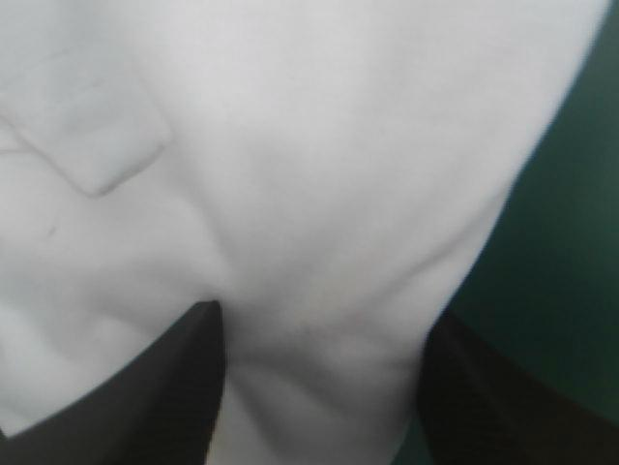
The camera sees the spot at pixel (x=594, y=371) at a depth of 109 millimeters.
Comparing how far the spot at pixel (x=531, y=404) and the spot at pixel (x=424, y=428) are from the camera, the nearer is the spot at pixel (x=531, y=404).
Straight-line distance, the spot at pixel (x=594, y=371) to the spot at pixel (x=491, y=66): 72 millimeters.
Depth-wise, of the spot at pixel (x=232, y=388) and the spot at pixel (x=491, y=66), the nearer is the spot at pixel (x=491, y=66).
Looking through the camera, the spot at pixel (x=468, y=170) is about 108 millimeters away.
